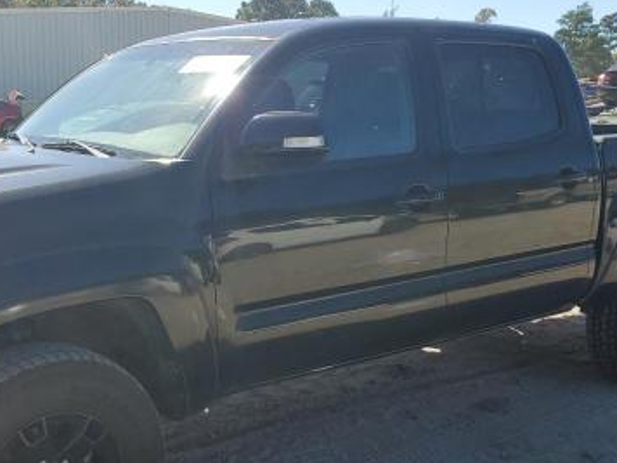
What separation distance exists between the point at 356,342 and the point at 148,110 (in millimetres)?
1301

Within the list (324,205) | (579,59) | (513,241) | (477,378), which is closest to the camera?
(324,205)

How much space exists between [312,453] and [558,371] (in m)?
2.02

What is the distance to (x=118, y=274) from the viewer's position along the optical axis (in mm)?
2821

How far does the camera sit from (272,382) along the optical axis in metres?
3.47

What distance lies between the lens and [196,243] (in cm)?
307

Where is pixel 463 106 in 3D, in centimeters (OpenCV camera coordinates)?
(71, -57, 410)

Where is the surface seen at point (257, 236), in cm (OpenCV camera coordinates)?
(-19, 2, 323)

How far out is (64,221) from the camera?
9.05 ft

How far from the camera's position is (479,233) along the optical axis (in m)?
4.05

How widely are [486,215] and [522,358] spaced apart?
6.42ft

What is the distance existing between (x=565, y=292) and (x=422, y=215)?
124 cm

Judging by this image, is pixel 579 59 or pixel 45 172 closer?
pixel 45 172

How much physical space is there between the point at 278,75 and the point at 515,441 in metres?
2.21

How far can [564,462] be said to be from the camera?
13.6ft

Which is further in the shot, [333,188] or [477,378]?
[477,378]

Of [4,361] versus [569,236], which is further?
[569,236]

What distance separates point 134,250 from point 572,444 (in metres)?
2.57

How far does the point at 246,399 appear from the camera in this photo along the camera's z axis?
477 cm

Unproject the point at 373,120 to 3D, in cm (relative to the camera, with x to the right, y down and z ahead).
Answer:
(27, -47, 373)

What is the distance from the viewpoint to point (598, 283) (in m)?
4.80

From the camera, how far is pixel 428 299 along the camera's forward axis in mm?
3910

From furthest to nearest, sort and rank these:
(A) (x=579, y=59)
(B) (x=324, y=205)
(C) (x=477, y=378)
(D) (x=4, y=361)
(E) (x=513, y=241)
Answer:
(A) (x=579, y=59) → (C) (x=477, y=378) → (E) (x=513, y=241) → (B) (x=324, y=205) → (D) (x=4, y=361)
